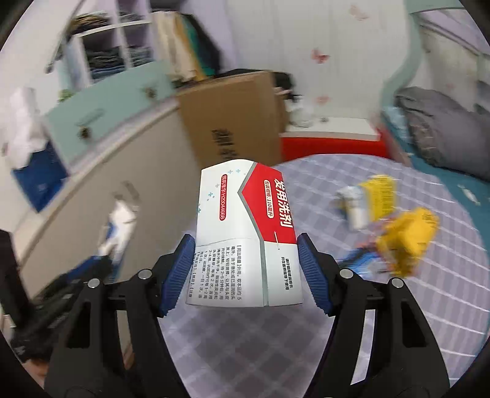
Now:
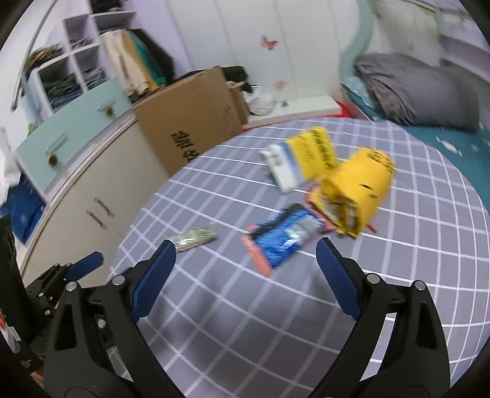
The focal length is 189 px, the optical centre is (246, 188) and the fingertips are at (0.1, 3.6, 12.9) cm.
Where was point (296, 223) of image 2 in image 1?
[366, 264]
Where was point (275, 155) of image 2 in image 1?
[352, 199]
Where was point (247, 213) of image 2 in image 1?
[322, 245]
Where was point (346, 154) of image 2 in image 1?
[399, 202]
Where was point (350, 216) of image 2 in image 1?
[404, 264]
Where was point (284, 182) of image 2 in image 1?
[354, 223]
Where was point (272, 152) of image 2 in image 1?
[350, 196]
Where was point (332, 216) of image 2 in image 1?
[389, 261]
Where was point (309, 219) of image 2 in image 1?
[374, 262]
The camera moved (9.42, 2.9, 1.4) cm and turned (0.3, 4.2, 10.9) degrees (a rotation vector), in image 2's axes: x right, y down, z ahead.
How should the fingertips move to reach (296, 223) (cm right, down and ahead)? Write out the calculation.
In image 1: (366, 264)
Lens distortion: too large to triangulate
Depth by eye ≈ 17.3 cm
Right of the camera ≈ 4.8 cm
Down from the camera ≈ 3.3 cm
Offset = (right, down, depth) - fingertips = (4.8, 3.3, 17.3) - (0.1, 3.6, 12.9) = (4.7, -0.3, 4.4) cm
Between the fingers? no
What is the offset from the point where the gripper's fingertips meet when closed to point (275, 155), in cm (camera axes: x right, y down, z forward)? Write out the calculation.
In image 1: (352, 199)
Lens distortion: too large to triangulate
Depth by eye ≈ 22.2 cm
Right of the camera = (x - centre x) × depth / focal length = (275 - 246) × 22.2 / 189 = 3.4 cm
Down from the camera = (y - centre y) × depth / focal length = (155 - 188) × 22.2 / 189 = -3.9 cm
Offset = (right, down, depth) - fingertips = (3.4, -3.9, 22.2) - (0.1, 3.6, 12.9) = (3.3, -7.5, 9.3) cm
Between the fingers? no
